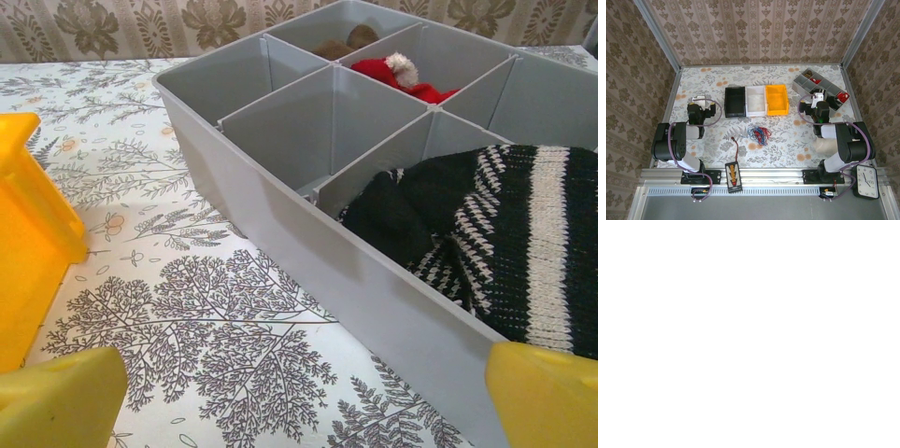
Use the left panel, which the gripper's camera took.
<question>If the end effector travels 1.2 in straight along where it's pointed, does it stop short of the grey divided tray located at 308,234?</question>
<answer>Yes.</answer>
